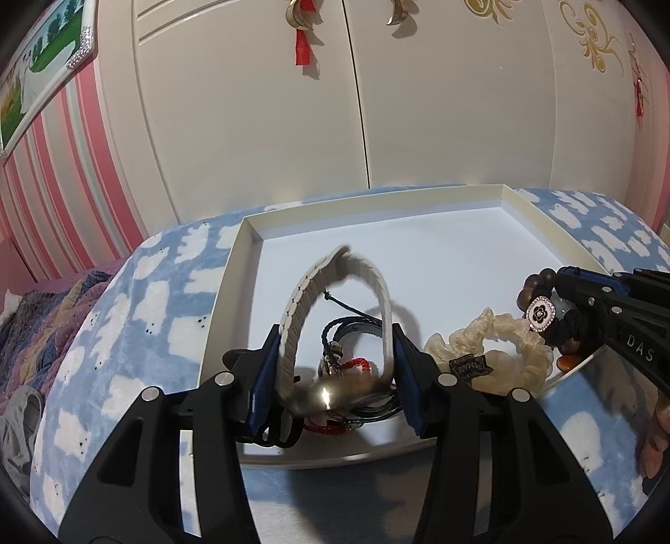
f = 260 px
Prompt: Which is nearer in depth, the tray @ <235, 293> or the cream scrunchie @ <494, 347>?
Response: The cream scrunchie sits closer.

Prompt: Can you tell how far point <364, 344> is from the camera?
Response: It's about 16.8 centimeters away.

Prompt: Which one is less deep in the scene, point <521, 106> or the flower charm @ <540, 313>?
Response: The flower charm @ <540, 313>, it seems.

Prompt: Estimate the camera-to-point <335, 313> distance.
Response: Roughly 19.3 centimeters.

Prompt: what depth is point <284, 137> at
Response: That's 31.7 centimeters.

